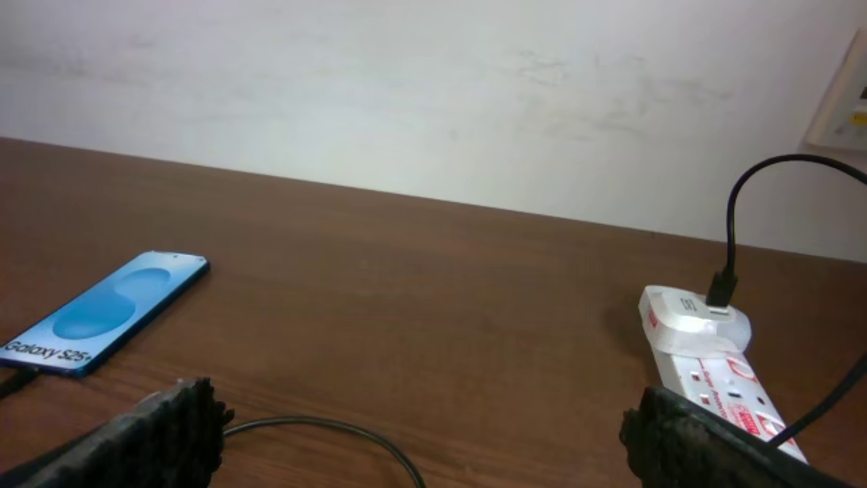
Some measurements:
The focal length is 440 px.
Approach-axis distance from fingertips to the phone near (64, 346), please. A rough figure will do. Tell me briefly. 7 inches or so.
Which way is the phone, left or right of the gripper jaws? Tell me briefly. left
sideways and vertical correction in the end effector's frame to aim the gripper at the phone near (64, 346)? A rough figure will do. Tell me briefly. Go 11 inches left and 5 inches down.
